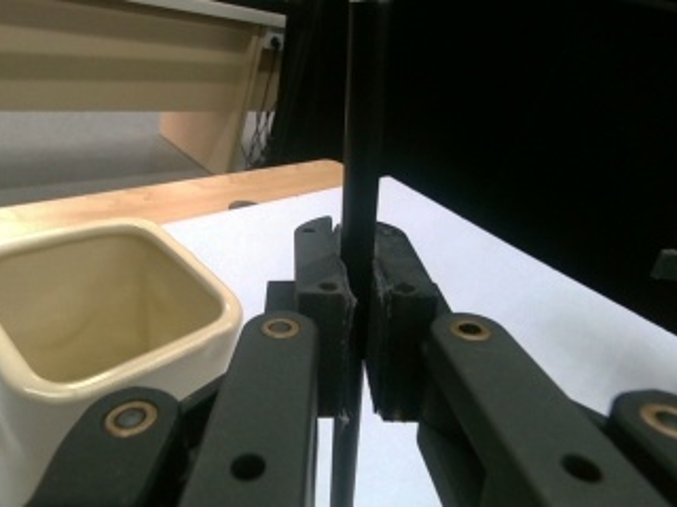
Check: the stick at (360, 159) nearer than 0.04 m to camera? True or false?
False.
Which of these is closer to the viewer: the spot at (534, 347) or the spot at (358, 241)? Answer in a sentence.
Of the spot at (534, 347) and the spot at (358, 241), the camera is closer to the spot at (358, 241).
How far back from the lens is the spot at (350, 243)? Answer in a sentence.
The camera's distance to the spot at (350, 243) comes out to 0.090 m.
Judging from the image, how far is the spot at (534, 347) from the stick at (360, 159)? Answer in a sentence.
The distance from the spot at (534, 347) to the stick at (360, 159) is 0.385 m.
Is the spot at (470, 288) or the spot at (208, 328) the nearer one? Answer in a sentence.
Between the spot at (470, 288) and the spot at (208, 328), the one more in the foreground is the spot at (208, 328).
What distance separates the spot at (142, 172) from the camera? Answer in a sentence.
The spot at (142, 172) appears at a camera distance of 1.945 m.
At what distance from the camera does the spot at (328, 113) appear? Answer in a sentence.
The camera is separated from the spot at (328, 113) by 1.469 m.
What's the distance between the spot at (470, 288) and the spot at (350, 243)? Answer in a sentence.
As the crow flies, the spot at (470, 288) to the spot at (350, 243) is 0.403 m.
